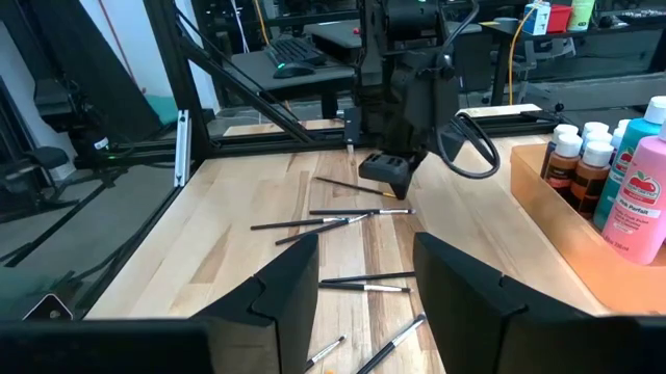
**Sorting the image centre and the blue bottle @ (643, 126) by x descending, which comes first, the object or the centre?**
The object.

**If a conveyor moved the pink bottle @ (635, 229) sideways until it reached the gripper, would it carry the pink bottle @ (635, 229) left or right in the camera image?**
Left.

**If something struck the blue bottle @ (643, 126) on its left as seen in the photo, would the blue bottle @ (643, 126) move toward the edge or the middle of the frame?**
The edge.

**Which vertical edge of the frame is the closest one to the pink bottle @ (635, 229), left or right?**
Right.

